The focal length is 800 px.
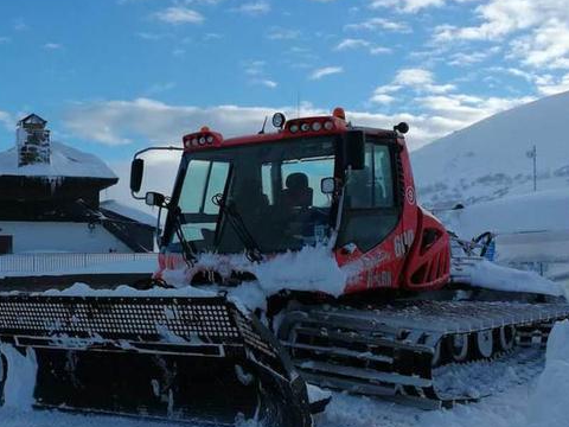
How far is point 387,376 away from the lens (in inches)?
230

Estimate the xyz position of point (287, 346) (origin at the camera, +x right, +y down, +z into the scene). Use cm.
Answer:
(2, 108, 649)

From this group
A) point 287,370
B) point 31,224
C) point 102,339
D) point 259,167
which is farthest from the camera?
point 31,224

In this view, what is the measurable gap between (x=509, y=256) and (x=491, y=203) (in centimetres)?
1064

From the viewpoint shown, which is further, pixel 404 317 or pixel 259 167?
pixel 259 167

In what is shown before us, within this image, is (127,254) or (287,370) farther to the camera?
(127,254)

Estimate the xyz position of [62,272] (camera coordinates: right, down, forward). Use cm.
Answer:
(-865, 229, 3046)

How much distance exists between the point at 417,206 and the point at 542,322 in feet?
9.25

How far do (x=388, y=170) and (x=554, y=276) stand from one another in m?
14.1

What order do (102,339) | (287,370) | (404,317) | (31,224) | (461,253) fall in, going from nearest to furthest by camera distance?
(287,370), (102,339), (404,317), (461,253), (31,224)

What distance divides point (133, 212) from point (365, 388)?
104 feet

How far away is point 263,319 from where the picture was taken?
6.61 meters

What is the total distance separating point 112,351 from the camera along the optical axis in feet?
17.1

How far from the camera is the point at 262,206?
23.8ft

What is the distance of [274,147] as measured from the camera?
739 centimetres

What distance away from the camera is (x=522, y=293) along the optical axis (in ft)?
34.1

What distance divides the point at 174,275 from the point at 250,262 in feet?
3.08

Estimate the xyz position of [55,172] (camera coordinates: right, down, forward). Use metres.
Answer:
(-10.05, -1.80, 34.31)

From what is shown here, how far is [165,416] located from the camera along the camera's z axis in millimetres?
5061

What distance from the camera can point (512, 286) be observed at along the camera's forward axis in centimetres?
1029

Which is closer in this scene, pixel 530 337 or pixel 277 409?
pixel 277 409

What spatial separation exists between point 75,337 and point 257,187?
2565 mm

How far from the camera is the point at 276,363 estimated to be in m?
4.44
